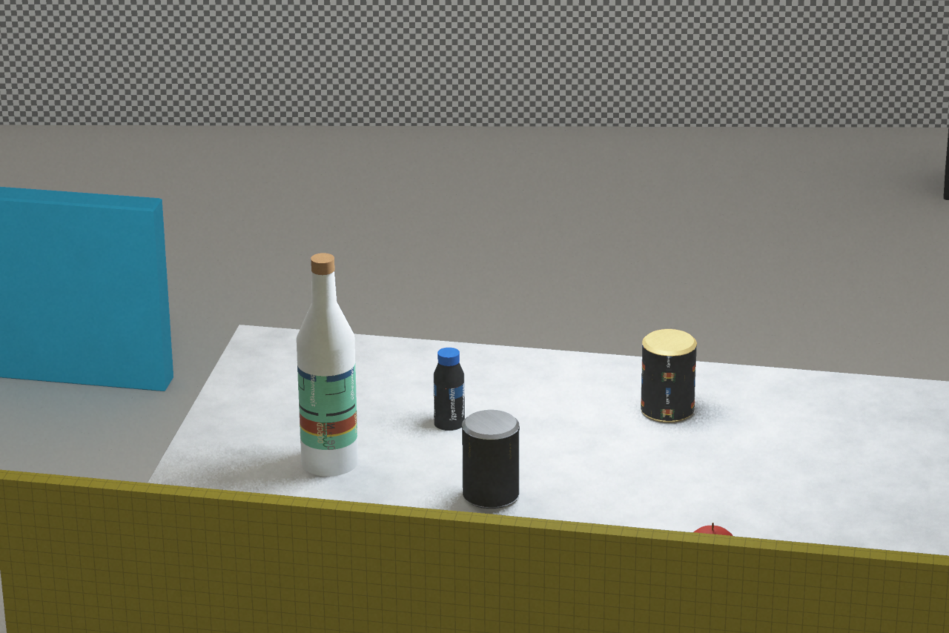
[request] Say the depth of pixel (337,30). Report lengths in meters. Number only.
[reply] 6.14
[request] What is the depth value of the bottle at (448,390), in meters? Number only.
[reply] 3.55
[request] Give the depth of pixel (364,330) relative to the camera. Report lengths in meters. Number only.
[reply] 5.30
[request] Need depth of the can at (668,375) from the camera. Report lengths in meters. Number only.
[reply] 3.56
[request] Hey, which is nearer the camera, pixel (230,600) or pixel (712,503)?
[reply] pixel (230,600)
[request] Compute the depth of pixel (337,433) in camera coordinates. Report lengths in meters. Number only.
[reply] 3.44
